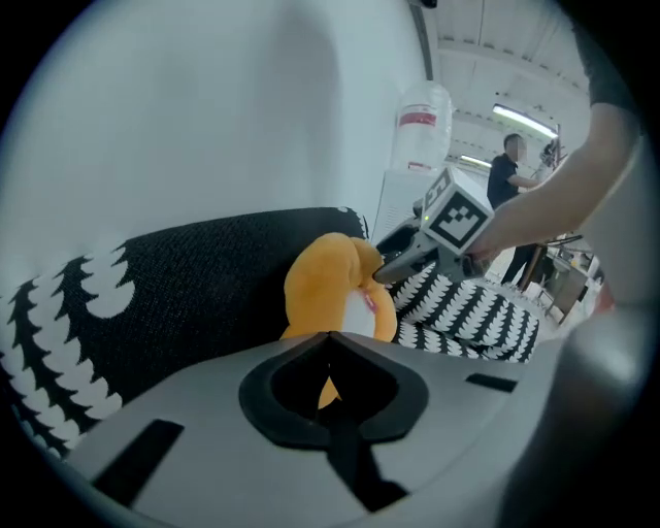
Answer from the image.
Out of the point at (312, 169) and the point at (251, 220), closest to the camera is the point at (251, 220).
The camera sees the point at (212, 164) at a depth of 0.14 m.
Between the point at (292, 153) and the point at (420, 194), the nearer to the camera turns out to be the point at (292, 153).
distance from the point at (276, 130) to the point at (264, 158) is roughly 0.05 m
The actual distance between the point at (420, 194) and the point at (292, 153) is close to 0.59 m.
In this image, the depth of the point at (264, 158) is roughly 0.19 m.
